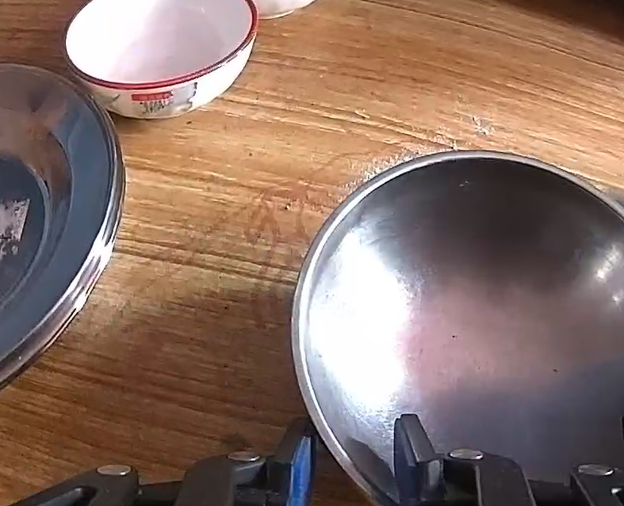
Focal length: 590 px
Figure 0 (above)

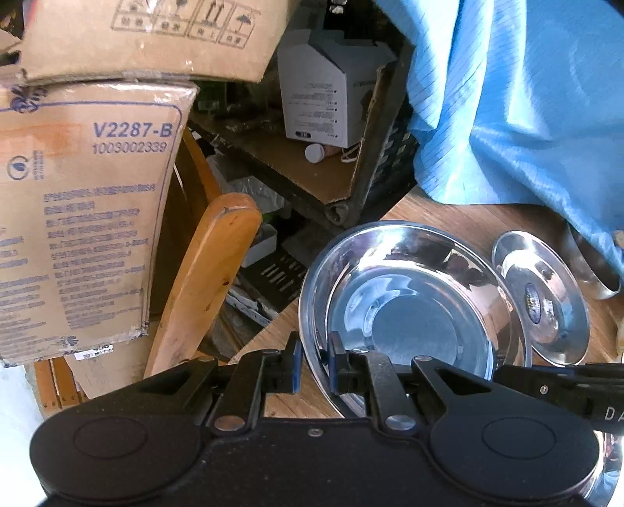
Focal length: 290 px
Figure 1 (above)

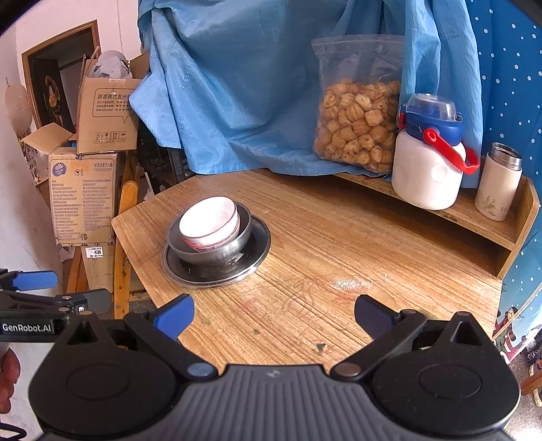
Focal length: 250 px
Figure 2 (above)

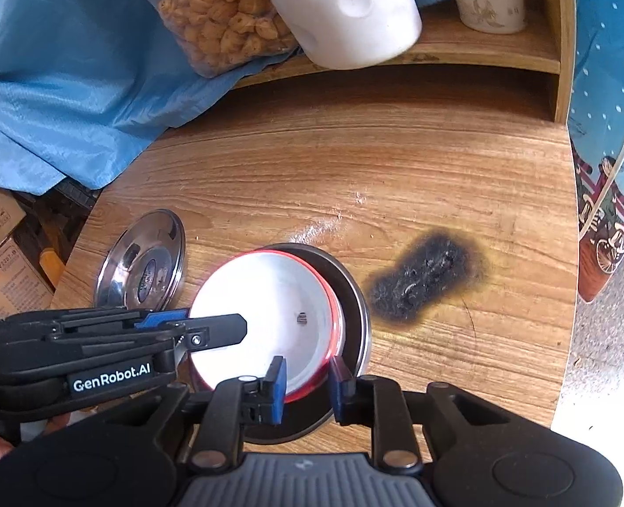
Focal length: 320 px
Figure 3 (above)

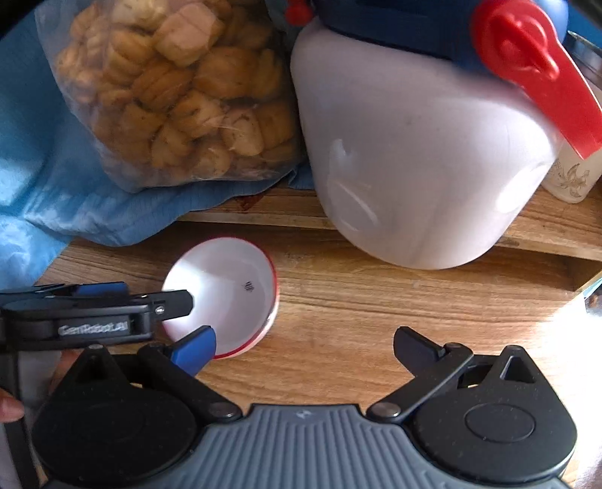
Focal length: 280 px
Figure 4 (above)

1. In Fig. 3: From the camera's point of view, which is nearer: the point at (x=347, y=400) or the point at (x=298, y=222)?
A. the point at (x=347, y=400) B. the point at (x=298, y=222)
A.
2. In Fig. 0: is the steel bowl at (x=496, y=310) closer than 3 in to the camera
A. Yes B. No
B.
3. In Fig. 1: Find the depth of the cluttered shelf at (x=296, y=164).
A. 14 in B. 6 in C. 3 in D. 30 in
A.
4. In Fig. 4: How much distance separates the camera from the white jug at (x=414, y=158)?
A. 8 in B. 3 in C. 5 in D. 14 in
B.
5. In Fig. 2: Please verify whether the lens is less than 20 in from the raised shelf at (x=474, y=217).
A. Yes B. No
A.
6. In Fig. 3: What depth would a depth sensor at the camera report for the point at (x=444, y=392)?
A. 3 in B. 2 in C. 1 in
A.
